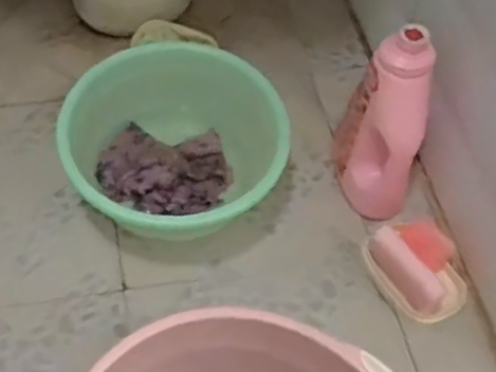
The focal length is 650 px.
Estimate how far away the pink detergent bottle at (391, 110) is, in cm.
74.6
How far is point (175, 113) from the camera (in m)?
0.722
